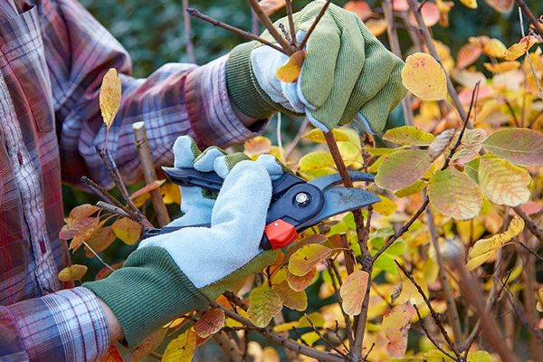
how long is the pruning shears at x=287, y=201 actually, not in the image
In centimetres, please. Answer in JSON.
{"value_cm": 20.6}
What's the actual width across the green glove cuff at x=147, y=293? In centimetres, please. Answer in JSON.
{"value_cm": 9.4}
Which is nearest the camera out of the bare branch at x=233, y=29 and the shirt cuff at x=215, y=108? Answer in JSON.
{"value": "bare branch"}
